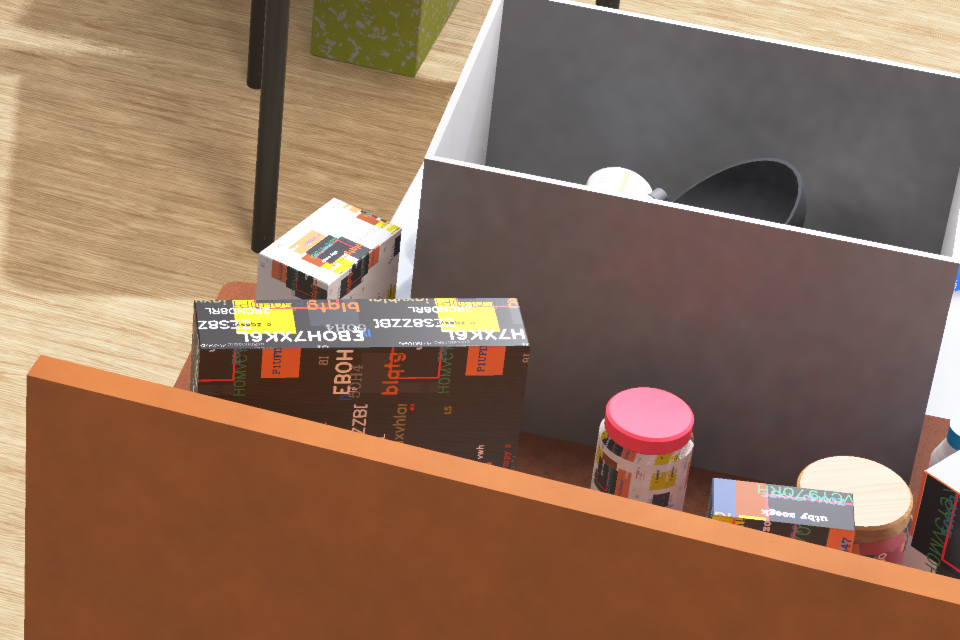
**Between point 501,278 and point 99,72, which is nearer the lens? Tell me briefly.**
point 501,278

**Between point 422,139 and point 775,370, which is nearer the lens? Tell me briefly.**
point 775,370

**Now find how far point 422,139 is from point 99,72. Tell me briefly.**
Looks like 0.44m.

